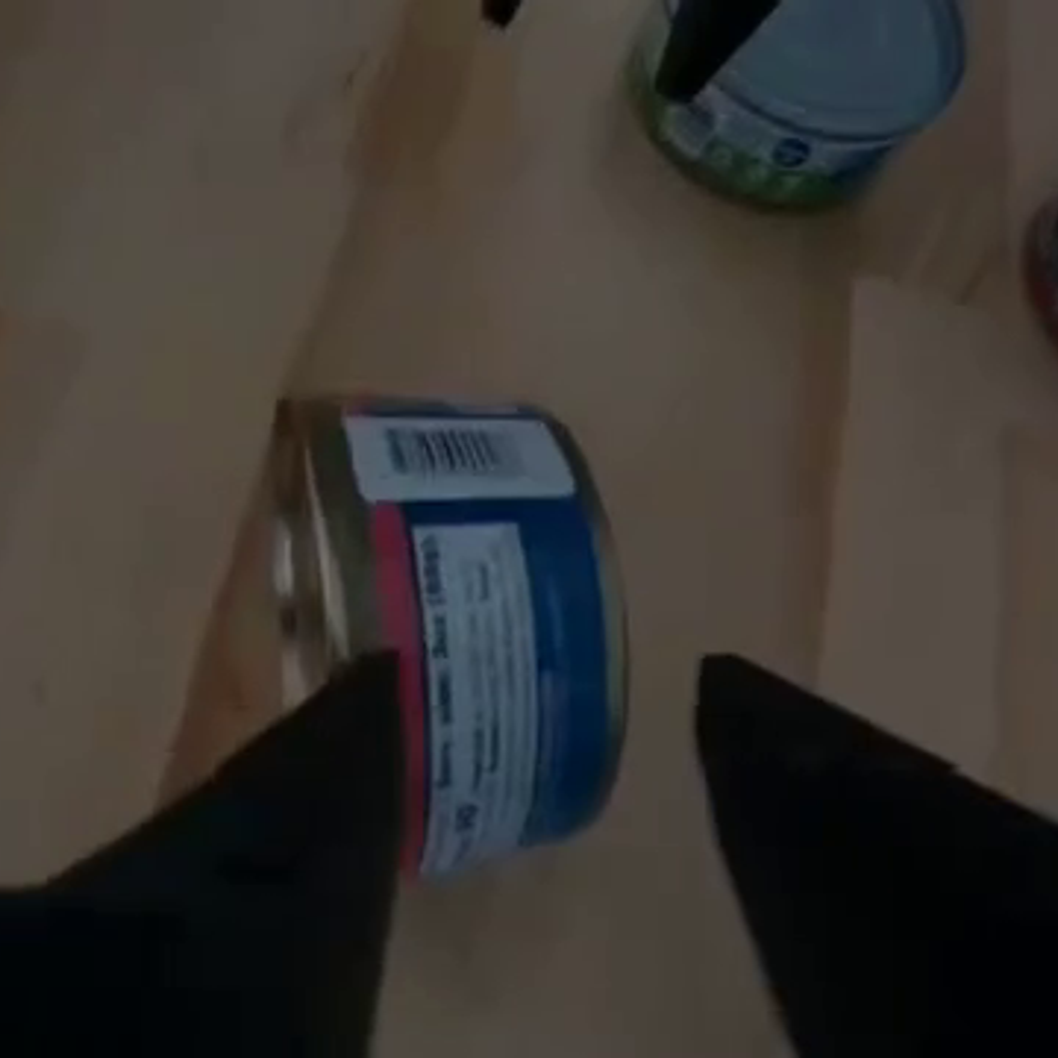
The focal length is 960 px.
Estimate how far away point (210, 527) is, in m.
0.217
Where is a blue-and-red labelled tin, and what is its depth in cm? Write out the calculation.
Location: (442, 527)
Edges: (449, 404), (449, 874)
Size in the image = 874 − 404 = 470 px
Real size ≈ 7.1 cm
Depth = focal length × real size / size in the image = 960 × 7.1 / 470 = 14.5 cm
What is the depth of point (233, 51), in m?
0.258
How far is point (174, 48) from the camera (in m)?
0.255
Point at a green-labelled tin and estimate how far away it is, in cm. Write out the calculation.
Location: (844, 72)
Edges: (636, 104), (944, 104)
Size in the image = 944 − 636 = 308 px
Real size ≈ 8.1 cm
Depth = focal length × real size / size in the image = 960 × 8.1 / 308 = 25.2 cm
